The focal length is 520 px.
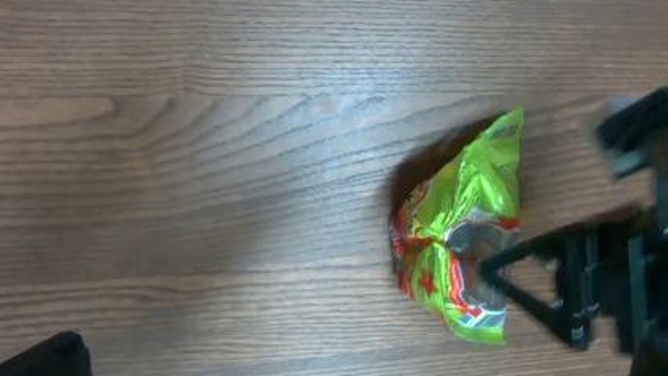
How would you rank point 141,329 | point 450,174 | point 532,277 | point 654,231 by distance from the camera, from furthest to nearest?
point 532,277
point 141,329
point 450,174
point 654,231

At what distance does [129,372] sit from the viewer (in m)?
0.359

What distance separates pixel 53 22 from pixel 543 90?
355 mm

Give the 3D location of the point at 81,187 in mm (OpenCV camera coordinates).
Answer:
(-166, -1, 345)

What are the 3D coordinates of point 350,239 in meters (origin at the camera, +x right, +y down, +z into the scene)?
(0.013, 0.038, 0.381)

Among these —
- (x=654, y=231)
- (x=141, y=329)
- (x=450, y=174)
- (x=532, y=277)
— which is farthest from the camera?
(x=532, y=277)

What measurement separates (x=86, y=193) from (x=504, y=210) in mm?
275

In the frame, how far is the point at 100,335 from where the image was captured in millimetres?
354

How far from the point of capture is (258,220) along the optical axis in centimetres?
36.8

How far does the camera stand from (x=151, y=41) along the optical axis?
0.346 metres

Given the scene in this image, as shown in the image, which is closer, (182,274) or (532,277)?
(182,274)

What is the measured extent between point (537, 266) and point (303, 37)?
24.7 centimetres

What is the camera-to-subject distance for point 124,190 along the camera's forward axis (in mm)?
350

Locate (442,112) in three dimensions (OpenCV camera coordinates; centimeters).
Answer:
(8.3, -5.7, 38.7)

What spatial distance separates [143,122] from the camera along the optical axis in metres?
0.349

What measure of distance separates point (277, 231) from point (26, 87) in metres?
0.188

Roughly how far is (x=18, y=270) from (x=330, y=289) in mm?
208

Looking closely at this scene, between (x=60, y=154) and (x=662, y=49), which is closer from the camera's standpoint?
(x=60, y=154)

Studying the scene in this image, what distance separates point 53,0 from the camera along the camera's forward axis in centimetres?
33.4

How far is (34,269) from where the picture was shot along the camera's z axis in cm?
34.4

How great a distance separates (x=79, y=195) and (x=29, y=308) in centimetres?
8.2

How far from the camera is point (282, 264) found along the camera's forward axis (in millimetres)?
373

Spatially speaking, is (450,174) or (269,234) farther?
(269,234)
